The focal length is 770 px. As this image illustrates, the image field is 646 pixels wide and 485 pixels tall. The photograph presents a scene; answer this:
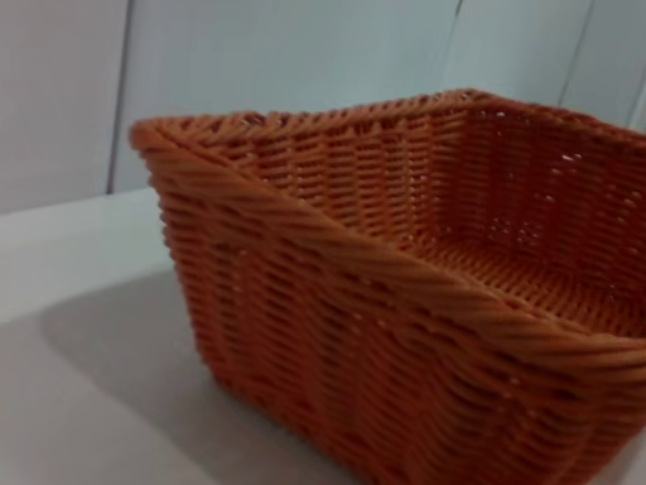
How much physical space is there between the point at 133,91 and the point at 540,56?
1.920 ft

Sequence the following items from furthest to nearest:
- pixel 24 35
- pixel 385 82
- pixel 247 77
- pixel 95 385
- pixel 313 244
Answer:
pixel 385 82, pixel 247 77, pixel 24 35, pixel 95 385, pixel 313 244

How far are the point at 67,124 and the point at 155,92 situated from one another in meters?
0.061

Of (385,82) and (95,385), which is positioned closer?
(95,385)

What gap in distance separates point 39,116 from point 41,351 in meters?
0.160

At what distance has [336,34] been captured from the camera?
58.8 cm

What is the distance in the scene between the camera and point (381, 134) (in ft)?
1.391

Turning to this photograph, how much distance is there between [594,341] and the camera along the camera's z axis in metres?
0.196

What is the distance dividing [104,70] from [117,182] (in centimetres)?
7.8

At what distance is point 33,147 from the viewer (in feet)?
1.417

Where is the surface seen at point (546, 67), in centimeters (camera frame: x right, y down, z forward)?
(27.1, -21.2, 93.0)

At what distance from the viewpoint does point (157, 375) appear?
32.4 centimetres

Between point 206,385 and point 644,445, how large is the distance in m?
0.201

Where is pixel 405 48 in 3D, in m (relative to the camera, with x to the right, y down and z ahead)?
(0.072, -0.170, 0.672)

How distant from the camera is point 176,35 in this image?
1.546 ft

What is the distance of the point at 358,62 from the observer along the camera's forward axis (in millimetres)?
628

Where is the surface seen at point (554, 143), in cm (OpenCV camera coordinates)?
(14.0, -6.0, 46.4)

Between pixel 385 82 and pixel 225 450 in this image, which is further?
pixel 385 82

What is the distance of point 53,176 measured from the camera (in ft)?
1.479

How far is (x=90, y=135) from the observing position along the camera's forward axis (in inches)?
18.08

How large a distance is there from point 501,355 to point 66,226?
298 millimetres

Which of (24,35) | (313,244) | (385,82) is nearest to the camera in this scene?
(313,244)
